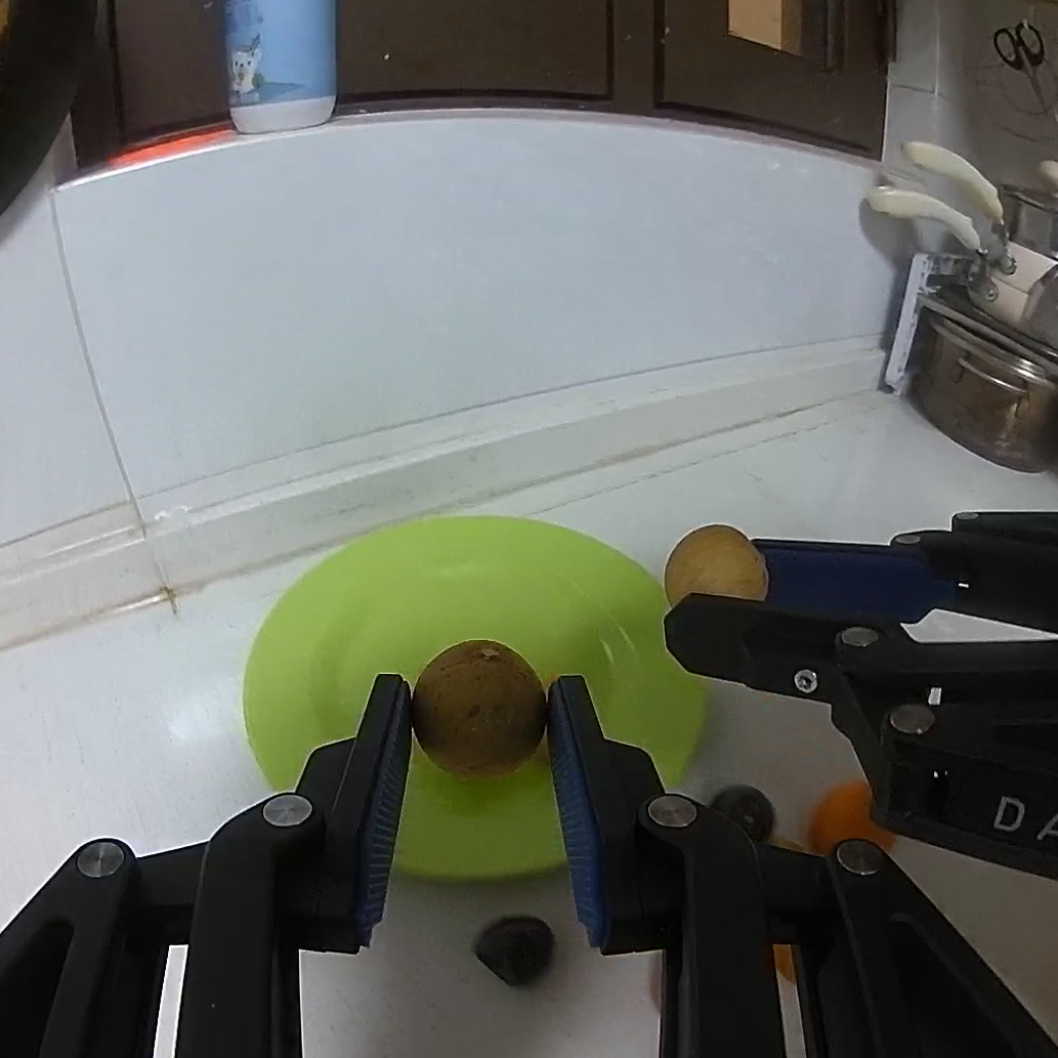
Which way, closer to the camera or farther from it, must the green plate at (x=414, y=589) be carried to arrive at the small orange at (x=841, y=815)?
closer
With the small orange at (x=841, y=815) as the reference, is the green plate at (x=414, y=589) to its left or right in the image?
left
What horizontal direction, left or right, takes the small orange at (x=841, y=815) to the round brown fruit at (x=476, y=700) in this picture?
left
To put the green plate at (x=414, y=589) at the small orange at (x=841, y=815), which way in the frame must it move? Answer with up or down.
down
